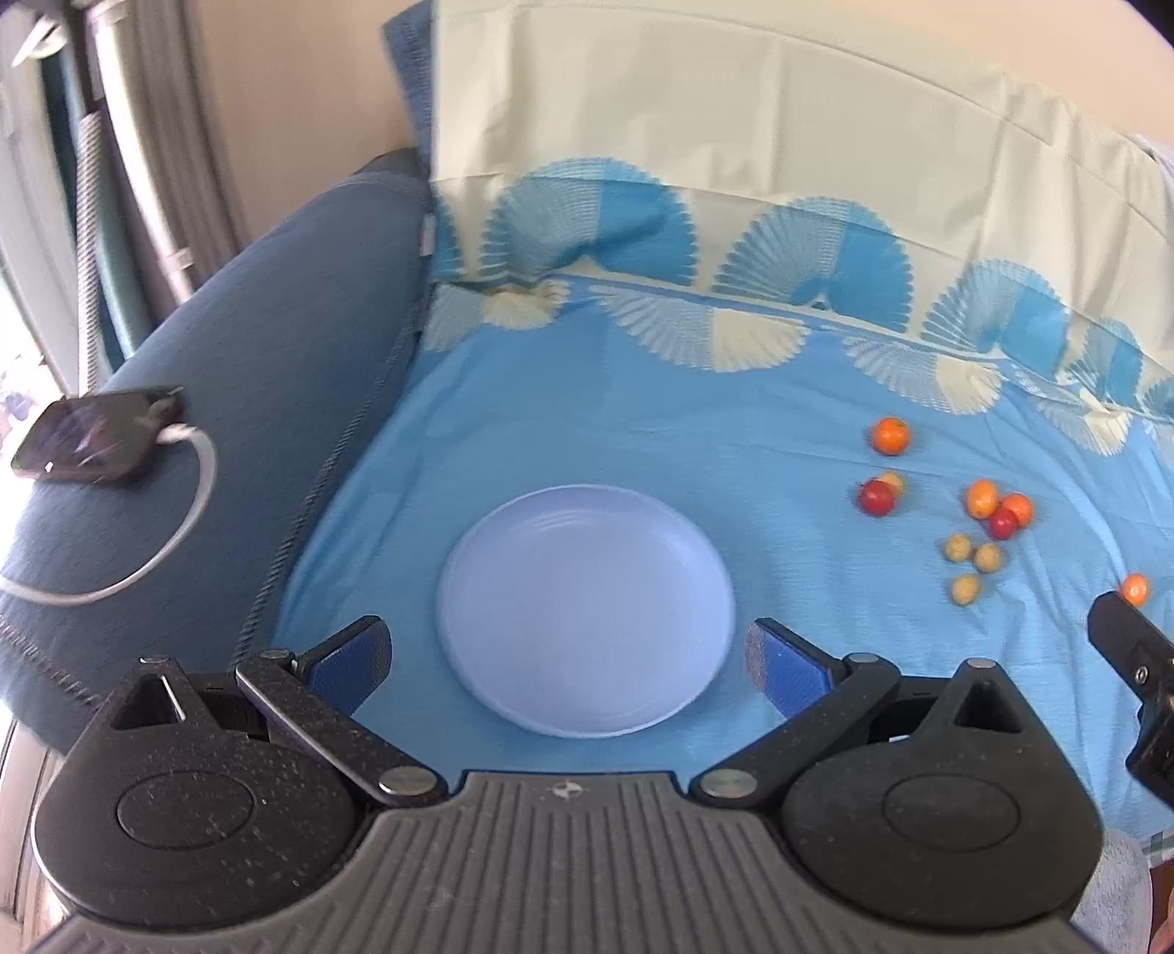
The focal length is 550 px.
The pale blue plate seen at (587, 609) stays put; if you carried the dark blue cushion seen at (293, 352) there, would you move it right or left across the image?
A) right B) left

A

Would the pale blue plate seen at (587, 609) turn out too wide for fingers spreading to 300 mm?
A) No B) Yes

A

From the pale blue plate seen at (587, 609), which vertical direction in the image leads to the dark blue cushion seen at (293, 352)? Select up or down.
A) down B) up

B

